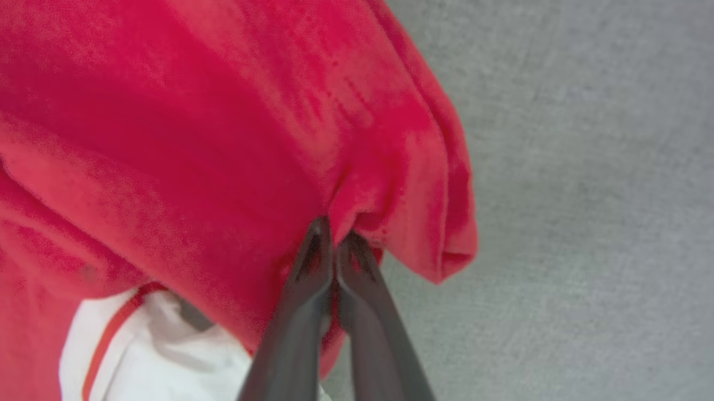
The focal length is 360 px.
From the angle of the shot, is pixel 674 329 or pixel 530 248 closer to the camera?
pixel 530 248

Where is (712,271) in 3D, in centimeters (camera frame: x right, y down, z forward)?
(15.5, 3.1, 16.0)

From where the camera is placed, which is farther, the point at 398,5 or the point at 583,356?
the point at 583,356

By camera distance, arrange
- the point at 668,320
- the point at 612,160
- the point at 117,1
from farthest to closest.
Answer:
the point at 668,320
the point at 612,160
the point at 117,1

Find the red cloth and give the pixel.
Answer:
[228, 128]

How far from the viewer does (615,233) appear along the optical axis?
14.3cm

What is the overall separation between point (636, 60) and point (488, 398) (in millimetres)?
154

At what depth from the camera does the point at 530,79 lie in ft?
0.373

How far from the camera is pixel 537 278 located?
14.6 cm

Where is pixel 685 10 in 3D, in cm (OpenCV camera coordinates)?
(10.3, -5.9, 11.4)

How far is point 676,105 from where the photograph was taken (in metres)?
0.126

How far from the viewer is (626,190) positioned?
0.446 ft

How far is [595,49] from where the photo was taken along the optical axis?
0.373 ft

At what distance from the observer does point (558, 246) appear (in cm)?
14.1

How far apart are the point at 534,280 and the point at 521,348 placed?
38 millimetres

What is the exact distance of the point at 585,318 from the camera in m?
0.161

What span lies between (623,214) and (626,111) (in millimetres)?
40

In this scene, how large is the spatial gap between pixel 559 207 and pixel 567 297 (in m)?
0.045
